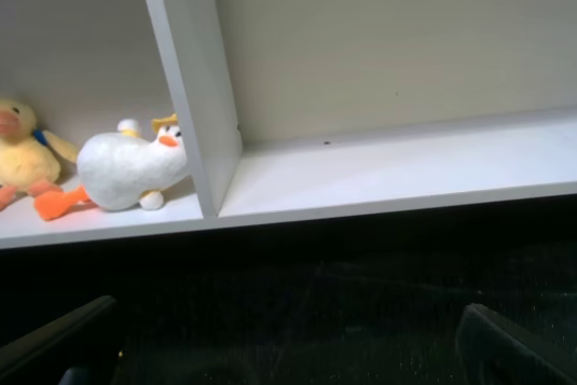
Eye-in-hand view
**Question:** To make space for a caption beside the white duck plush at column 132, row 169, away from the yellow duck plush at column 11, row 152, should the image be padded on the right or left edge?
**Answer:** Right

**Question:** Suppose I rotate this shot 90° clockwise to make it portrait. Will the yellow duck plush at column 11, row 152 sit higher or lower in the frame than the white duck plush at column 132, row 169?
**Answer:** Higher

